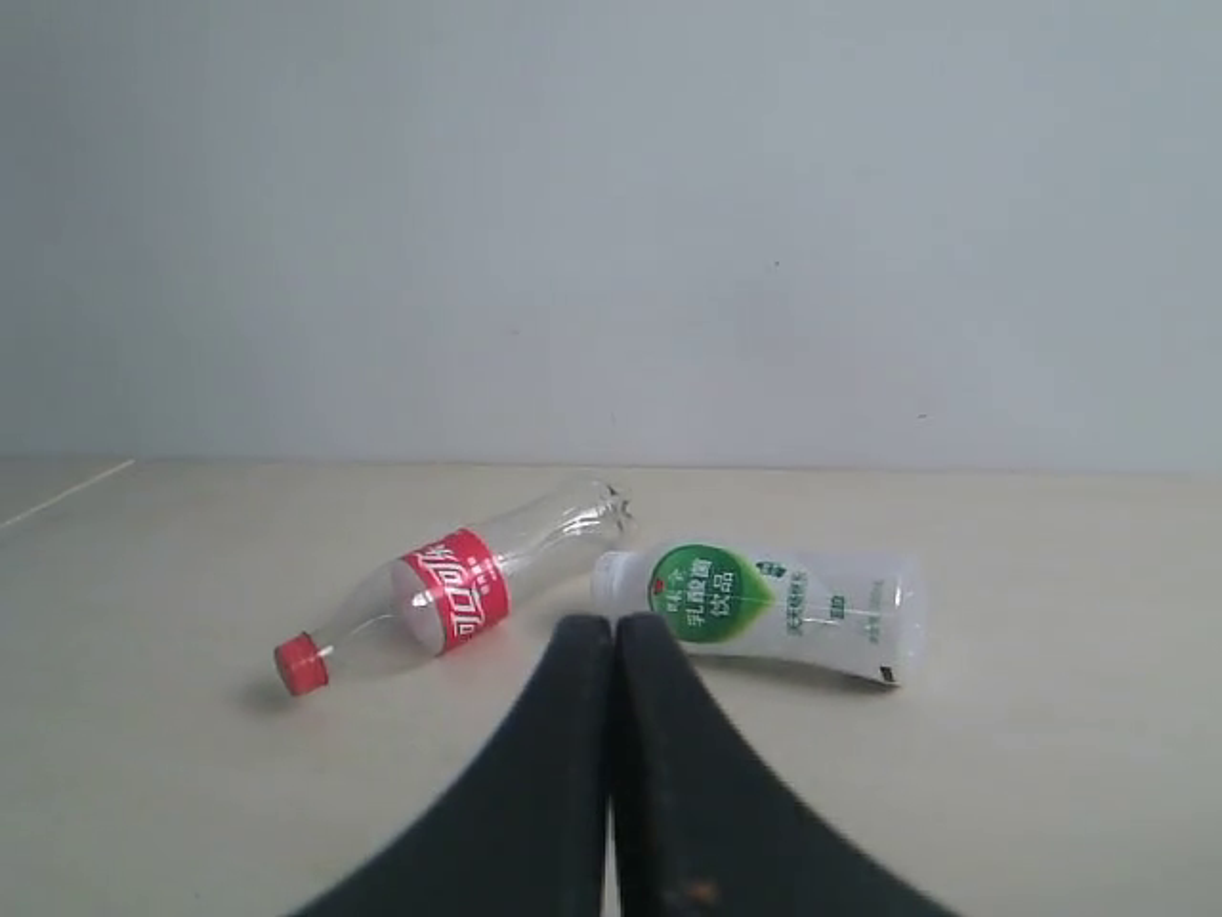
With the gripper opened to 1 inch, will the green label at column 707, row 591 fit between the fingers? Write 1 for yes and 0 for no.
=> 0
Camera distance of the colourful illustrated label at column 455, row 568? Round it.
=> 23 inches.
